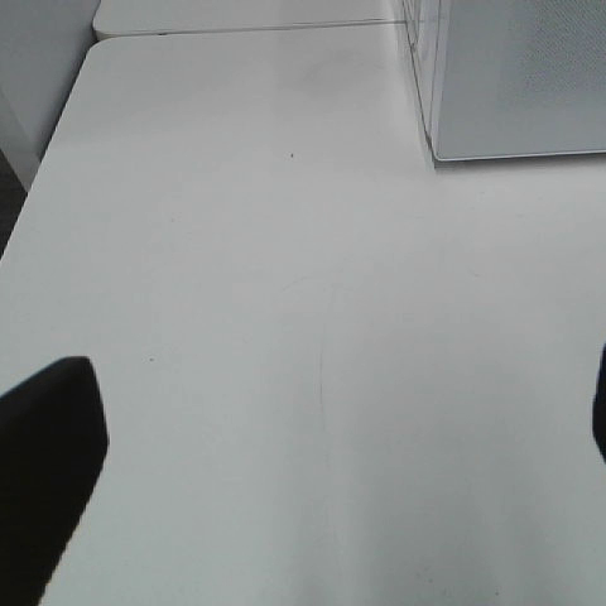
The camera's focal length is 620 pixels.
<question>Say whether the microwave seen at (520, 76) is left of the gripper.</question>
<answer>No.</answer>
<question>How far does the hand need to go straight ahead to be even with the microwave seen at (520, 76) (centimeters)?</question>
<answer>Approx. 38.1 cm.</answer>
